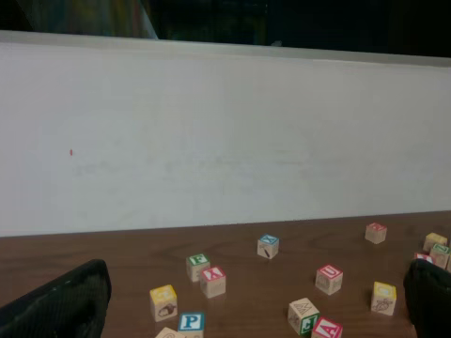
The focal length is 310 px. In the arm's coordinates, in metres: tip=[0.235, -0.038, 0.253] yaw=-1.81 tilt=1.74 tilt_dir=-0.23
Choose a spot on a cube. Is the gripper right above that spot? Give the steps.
Cube: at (163, 297)
Where the gripper would land: below the image
Offset right in the image ~ -0.109 m
Offset up in the image ~ 0.264 m
Image right, in the arm's axes = (cos(yaw), sin(yaw)) = (cos(-1.81), sin(-1.81)) = (-0.237, -0.972)
Image up, in the arm's axes = (-sin(yaw), cos(yaw)) = (0.972, -0.237)
Move = offset right * image right + offset up * image up = -0.109 * (-0.237, -0.972) + 0.264 * (0.972, -0.237) = (0.282, 0.043) m
New position = tip + move = (0.235, -0.038) + (0.282, 0.043) = (0.517, 0.005) m
Length of the move = sqrt(0.282**2 + 0.043**2) = 0.285 m
Lined up (within 0.02 m)? 0.285 >= 0.02, so no
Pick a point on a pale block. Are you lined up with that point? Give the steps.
Pale block: at (211, 275)
Where the gripper would land: below the image
Offset right in the image ~ -0.050 m
Offset up in the image ~ 0.314 m
Image right, in the arm's axes = (cos(yaw), sin(yaw)) = (cos(-1.81), sin(-1.81)) = (-0.237, -0.972)
Image up, in the arm's axes = (-sin(yaw), cos(yaw)) = (0.972, -0.237)
Move = offset right * image right + offset up * image up = -0.050 * (-0.237, -0.972) + 0.314 * (0.972, -0.237) = (0.317, -0.026) m
New position = tip + move = (0.235, -0.038) + (0.317, -0.026) = (0.552, -0.064) m
Length of the move = sqrt(0.317**2 + (-0.026)**2) = 0.318 m
Lined up (within 0.02 m)? 0.318 >= 0.02, so no
